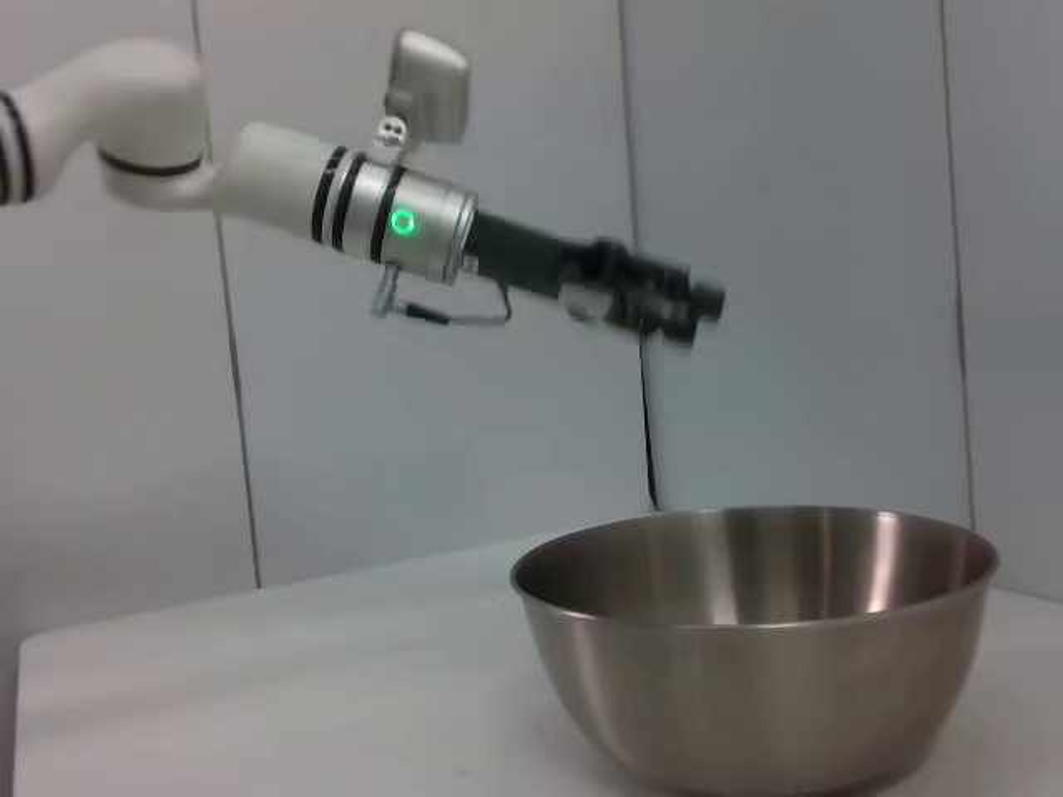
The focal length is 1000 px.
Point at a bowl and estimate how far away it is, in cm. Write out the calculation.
Pixel: (766, 648)
Edge pixels: (538, 650), (974, 650)
Span in pixels = 974 − 538 = 436 px
True span ≈ 17.9 cm
Depth = focal length × true span ÷ span in pixels = 1000 × 17.9 ÷ 436 = 41.1 cm
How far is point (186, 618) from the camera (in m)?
0.802
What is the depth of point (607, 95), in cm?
100.8
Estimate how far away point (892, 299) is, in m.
0.742
